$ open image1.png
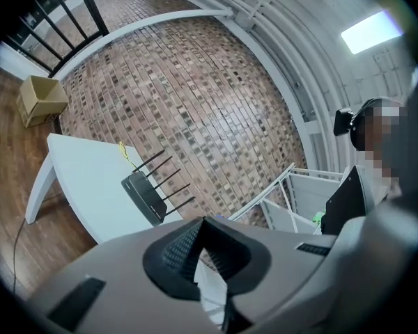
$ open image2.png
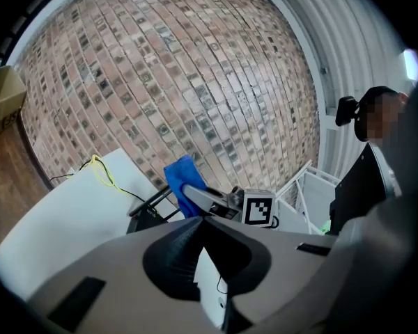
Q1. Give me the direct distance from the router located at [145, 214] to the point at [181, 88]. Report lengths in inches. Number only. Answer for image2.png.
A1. 21.0

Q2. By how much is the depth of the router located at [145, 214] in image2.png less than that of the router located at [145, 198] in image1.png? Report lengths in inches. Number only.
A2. 4.8

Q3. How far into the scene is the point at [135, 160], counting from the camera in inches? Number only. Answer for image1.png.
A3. 23.9

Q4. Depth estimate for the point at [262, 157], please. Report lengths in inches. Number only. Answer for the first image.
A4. 39.3

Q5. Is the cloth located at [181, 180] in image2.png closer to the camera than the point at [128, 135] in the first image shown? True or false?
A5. true

